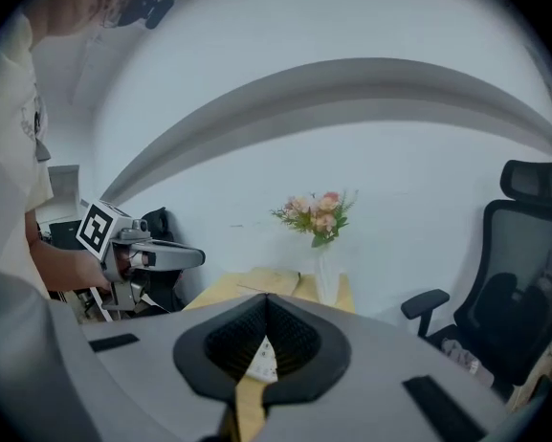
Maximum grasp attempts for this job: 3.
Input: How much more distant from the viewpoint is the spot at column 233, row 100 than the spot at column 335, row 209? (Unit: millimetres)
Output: 135 mm
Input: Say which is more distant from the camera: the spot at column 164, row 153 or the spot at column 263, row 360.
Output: The spot at column 164, row 153
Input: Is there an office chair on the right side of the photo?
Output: Yes, there is an office chair on the right.
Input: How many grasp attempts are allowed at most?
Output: 3 grasp attempts
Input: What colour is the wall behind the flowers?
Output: The wall behind the flowers is white.
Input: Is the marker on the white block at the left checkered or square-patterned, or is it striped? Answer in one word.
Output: Square-patterned
